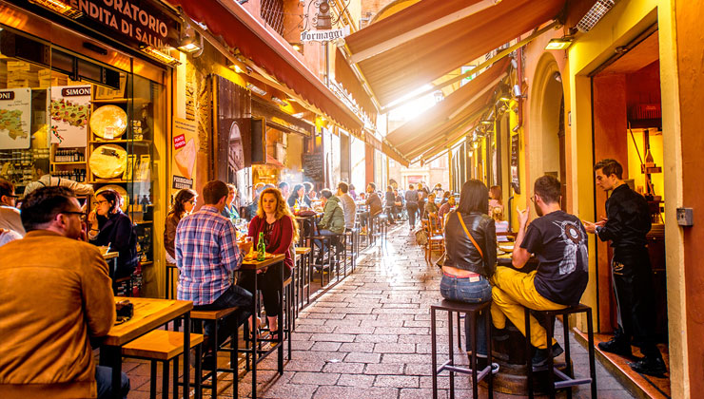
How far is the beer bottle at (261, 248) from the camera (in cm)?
409.0
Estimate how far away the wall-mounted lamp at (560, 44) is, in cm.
469.5
